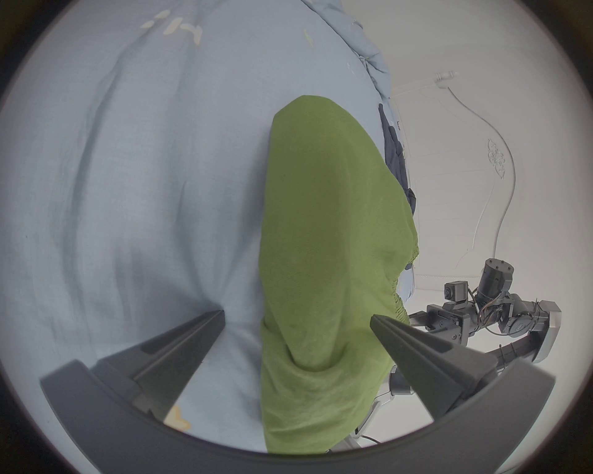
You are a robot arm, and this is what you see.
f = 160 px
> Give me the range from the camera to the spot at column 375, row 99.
I'd say 17.1 inches.
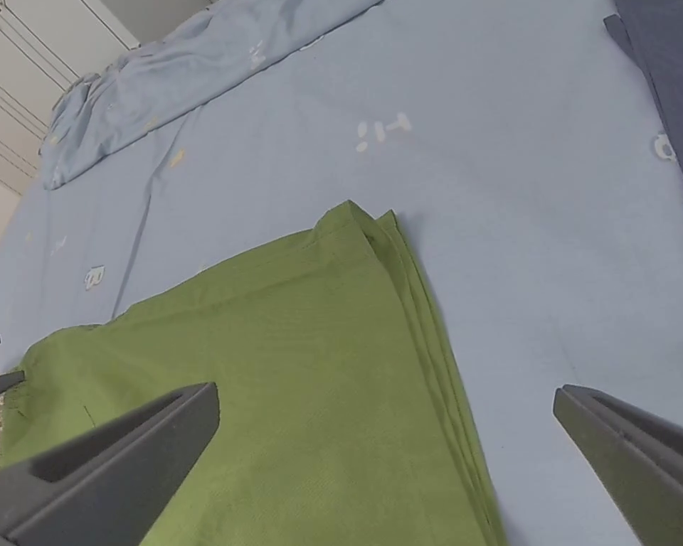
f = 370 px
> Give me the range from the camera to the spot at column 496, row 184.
I'd say 8.5 inches.
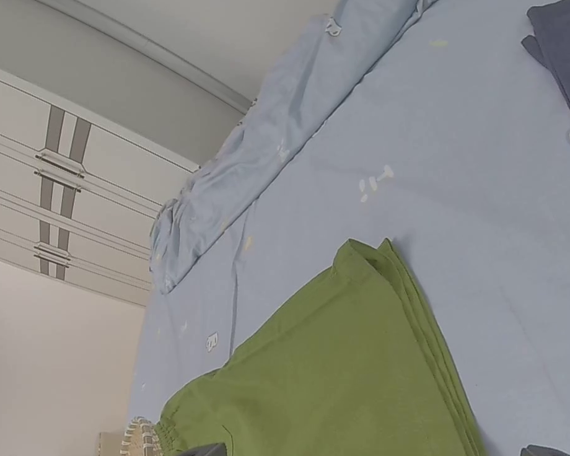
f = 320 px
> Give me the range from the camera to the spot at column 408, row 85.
I'd say 15.3 inches.
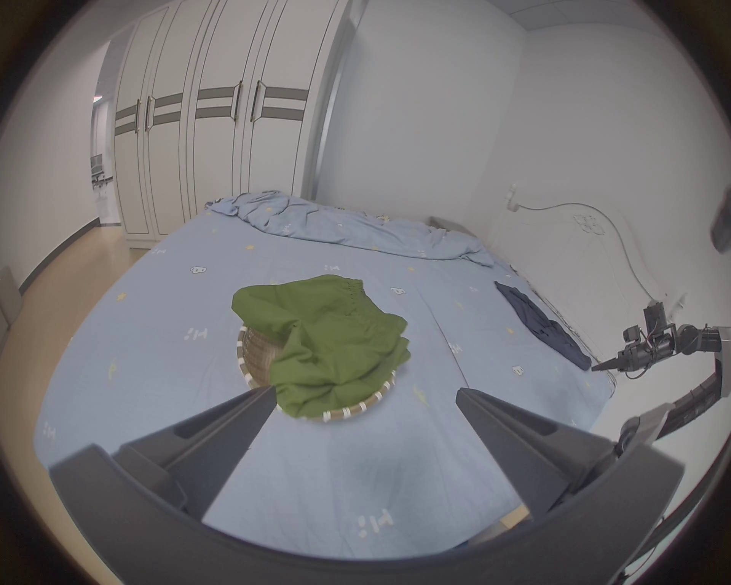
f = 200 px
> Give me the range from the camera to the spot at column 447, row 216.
I'd say 75.6 inches.
